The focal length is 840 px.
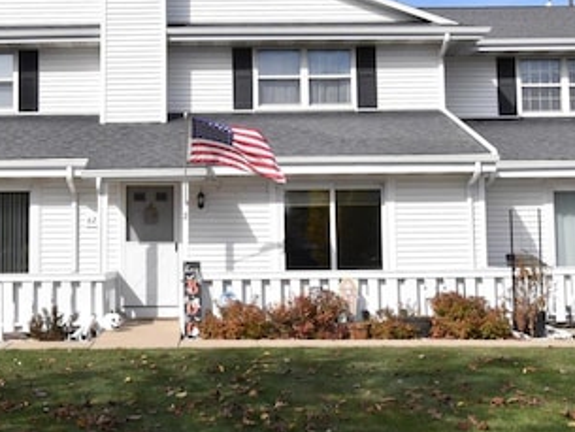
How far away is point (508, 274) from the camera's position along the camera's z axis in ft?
46.1

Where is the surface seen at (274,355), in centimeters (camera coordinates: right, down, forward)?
(-19, 180, 1115)

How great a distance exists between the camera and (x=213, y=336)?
12.9 m

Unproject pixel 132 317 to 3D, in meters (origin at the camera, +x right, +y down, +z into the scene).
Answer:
(-2.85, 1.88, 15.50)

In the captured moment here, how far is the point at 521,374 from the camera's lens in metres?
10.0

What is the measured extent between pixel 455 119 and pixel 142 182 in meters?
6.46

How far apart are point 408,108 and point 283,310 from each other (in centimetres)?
649

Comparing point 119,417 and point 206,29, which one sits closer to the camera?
point 119,417

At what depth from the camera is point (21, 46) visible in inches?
658

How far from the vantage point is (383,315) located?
13.8 m

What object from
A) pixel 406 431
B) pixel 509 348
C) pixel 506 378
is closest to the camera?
pixel 406 431

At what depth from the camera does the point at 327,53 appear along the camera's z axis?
17.8 m

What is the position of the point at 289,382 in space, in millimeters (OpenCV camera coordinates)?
(3, 1801, 9431)

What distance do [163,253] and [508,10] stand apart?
11.9m

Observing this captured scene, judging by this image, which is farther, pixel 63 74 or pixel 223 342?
pixel 63 74

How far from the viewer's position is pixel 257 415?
7.95m

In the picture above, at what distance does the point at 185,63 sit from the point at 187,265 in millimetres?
5604

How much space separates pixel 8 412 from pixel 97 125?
947cm

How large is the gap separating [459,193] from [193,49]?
6.07 metres

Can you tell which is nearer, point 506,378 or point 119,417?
point 119,417

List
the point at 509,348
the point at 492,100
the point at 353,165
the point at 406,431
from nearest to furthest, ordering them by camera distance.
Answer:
the point at 406,431, the point at 509,348, the point at 353,165, the point at 492,100

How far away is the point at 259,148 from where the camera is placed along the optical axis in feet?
45.0

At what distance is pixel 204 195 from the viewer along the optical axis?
15695 mm
